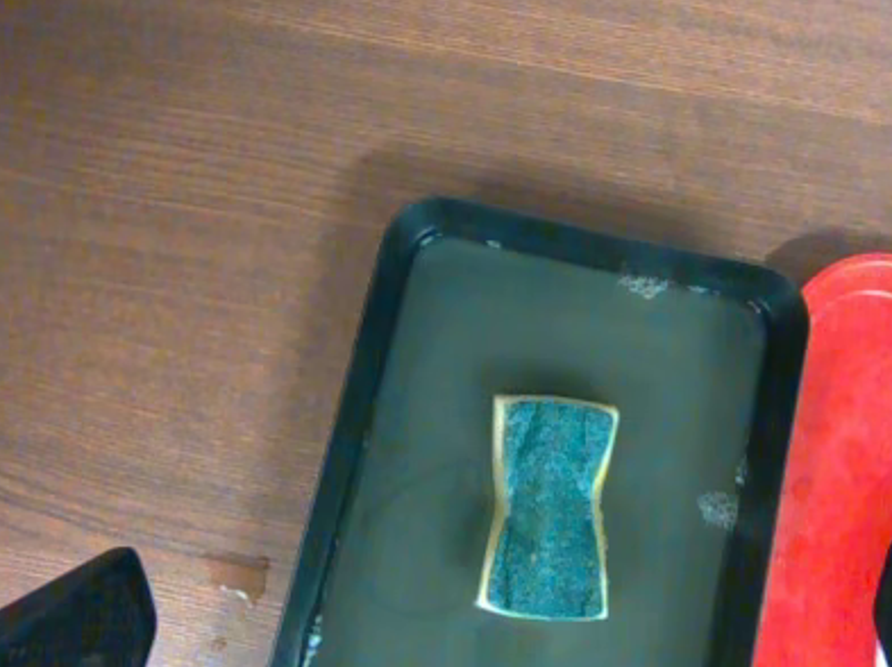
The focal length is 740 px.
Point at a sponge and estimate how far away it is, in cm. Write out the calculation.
Position in the image: (545, 570)
Edges: (541, 617), (556, 398)
Apparent size = sqrt((556 - 541)^2 + (617 - 398)^2) = 220 px
Actual size ≈ 9.1 cm
Distance from the camera = focal length * actual size / apparent size = 740 * 9.1 / 220 = 30.6 cm
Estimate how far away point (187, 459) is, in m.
0.349
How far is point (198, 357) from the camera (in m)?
0.358
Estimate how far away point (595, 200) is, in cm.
37.1
